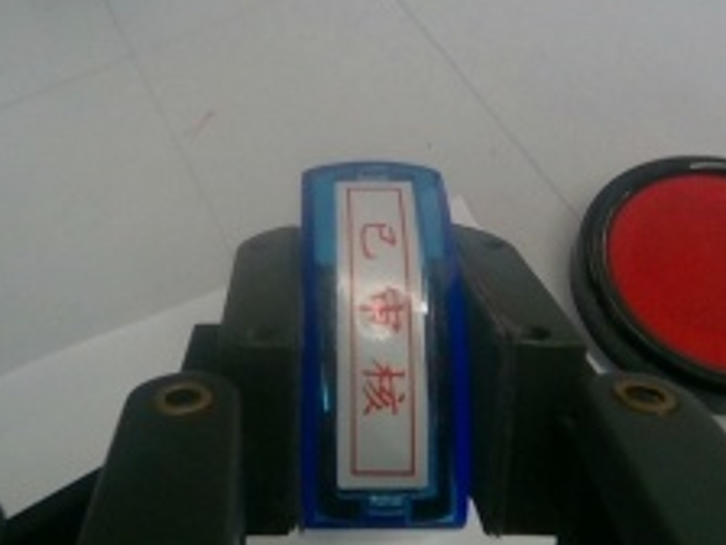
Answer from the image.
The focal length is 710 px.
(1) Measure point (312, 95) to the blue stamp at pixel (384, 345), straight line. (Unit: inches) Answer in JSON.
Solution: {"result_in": 6.1}
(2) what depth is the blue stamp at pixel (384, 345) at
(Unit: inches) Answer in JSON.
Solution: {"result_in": 3.4}
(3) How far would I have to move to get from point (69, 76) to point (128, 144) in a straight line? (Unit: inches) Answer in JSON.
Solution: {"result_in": 1.5}
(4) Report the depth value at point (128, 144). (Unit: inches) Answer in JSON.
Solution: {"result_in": 8.6}
